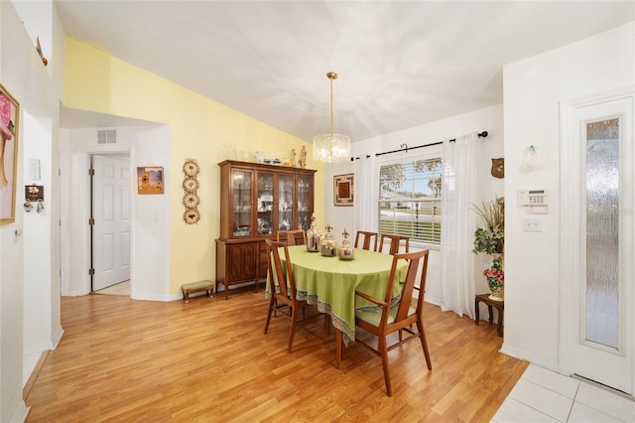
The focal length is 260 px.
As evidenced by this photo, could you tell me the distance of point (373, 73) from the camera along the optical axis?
2.60 meters

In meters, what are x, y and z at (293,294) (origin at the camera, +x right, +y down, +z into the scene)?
(-0.22, 0.74, 2.32)

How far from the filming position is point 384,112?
3.38 m

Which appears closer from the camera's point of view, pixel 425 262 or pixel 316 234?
pixel 425 262

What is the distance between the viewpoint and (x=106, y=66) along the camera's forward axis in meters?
3.01

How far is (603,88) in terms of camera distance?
1.85 metres

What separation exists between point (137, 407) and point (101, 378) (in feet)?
1.73

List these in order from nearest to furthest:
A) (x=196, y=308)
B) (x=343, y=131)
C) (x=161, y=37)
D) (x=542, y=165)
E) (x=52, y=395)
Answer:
(x=52, y=395) < (x=542, y=165) < (x=161, y=37) < (x=196, y=308) < (x=343, y=131)

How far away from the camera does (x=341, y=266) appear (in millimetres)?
2195

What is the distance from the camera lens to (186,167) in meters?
3.60

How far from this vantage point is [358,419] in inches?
62.0

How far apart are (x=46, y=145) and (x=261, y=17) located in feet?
7.10

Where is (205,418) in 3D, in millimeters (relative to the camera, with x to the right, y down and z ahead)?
(-672, 1245, 1575)

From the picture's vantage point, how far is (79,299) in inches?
139

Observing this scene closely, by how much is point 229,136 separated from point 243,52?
157 centimetres

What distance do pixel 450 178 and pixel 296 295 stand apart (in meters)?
2.30

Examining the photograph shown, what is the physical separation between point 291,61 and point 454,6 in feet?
4.79

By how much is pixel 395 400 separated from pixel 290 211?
3.03 m

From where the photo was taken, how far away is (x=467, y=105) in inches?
117

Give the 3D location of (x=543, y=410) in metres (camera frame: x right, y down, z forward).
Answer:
(1.43, 1.26, 1.66)

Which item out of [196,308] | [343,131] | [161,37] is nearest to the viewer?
[161,37]

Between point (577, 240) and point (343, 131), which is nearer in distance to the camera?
point (577, 240)

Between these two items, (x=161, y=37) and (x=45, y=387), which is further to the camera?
(x=161, y=37)
